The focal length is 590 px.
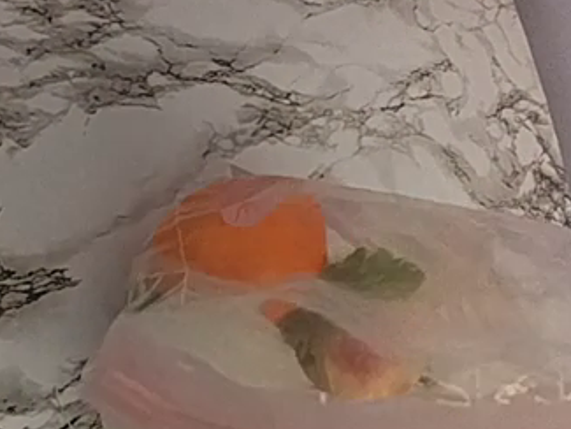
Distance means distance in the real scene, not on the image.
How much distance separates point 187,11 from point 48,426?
0.277m

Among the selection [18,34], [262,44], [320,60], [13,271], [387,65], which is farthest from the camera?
[387,65]

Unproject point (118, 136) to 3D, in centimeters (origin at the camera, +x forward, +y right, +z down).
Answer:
(33.8, -9.7, -4.7)

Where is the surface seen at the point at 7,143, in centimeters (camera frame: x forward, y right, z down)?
(29.9, -15.1, -4.1)

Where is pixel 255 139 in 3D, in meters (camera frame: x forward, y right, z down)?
(0.393, -0.020, -0.050)

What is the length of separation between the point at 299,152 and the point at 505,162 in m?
0.255

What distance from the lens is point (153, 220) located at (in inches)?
13.37

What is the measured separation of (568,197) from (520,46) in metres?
0.179

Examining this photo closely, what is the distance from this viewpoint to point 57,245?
0.997 ft

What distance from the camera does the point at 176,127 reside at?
36.1cm

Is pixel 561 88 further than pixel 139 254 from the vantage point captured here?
Yes

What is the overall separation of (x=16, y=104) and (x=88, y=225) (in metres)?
0.081

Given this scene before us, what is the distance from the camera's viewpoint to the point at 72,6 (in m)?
0.338

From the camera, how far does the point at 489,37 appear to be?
598mm

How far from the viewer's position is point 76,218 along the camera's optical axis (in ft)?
1.029

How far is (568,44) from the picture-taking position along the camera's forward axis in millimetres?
644

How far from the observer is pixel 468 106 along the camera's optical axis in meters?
0.543

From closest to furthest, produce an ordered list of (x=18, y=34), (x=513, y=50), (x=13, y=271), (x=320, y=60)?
(x=13, y=271) < (x=18, y=34) < (x=320, y=60) < (x=513, y=50)

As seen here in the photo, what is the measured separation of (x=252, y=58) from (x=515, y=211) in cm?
30.7

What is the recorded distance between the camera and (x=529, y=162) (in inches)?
23.23

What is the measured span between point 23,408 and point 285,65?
28.9 cm

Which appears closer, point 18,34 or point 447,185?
point 18,34

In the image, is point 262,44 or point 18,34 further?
point 262,44
